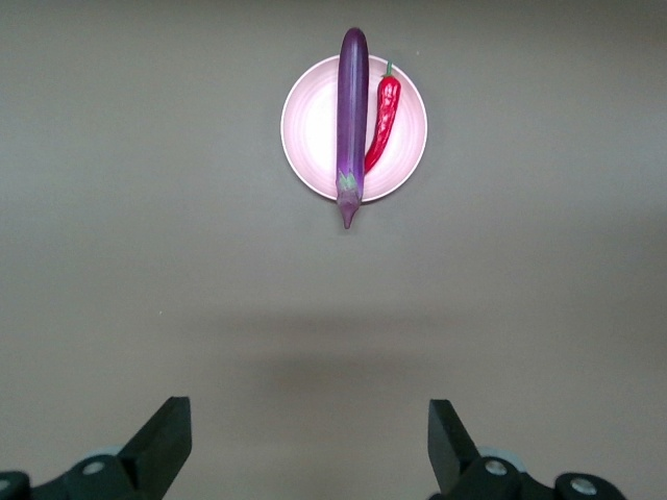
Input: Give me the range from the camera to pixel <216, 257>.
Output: Around 0.581 meters
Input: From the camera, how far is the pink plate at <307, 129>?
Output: Around 0.558 meters
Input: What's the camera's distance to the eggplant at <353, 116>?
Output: Around 0.503 meters
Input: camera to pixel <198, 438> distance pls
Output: Around 0.600 meters
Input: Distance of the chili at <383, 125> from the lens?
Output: Around 0.545 meters
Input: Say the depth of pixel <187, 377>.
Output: Around 0.594 meters
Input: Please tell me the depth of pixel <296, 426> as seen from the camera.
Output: Around 0.598 meters
